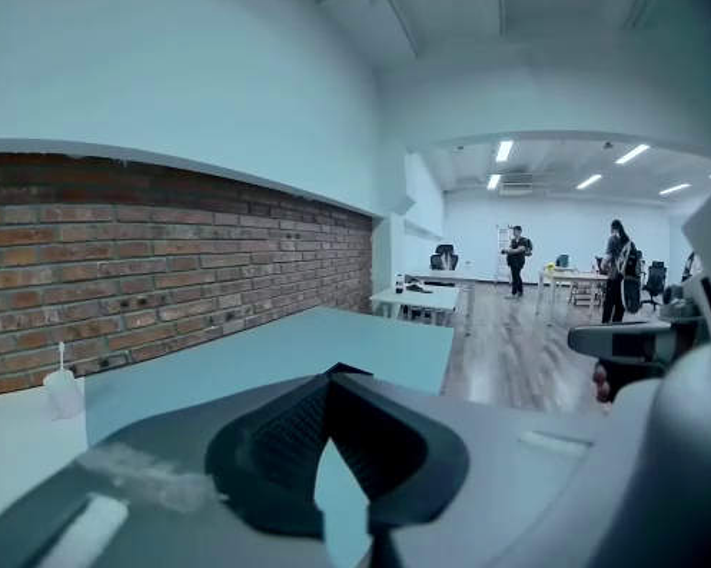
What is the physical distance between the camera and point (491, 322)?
2958mm

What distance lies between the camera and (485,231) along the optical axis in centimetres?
499.5

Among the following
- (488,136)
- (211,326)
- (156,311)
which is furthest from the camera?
(488,136)

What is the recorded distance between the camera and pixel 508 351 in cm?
214.1

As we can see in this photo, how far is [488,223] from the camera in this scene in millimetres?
4939

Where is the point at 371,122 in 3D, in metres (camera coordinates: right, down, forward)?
(0.178, -1.347, 1.553)

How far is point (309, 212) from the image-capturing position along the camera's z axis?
1.19 metres

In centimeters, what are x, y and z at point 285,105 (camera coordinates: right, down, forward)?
(-29.4, -82.2, 76.6)

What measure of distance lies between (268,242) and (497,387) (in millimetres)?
1982

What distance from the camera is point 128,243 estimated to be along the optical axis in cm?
43.3

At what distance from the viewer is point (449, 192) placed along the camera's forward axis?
5.17 m

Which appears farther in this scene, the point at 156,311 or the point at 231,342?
the point at 231,342

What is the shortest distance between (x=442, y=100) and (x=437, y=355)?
2042 mm

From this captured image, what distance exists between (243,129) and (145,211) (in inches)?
18.20

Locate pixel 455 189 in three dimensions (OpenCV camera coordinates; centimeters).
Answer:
(252.9, -225.8, 493.9)

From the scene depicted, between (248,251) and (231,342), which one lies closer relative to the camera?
(231,342)

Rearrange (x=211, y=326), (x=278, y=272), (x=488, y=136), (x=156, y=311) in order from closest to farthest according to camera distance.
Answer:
(x=156, y=311) < (x=211, y=326) < (x=278, y=272) < (x=488, y=136)

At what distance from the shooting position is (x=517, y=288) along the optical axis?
4.24 metres

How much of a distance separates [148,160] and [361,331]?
40.08 inches

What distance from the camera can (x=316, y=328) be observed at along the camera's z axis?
967mm

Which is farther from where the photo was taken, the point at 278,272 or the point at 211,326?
the point at 278,272

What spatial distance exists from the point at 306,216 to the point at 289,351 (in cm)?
76.4

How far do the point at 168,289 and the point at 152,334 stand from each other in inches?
6.39
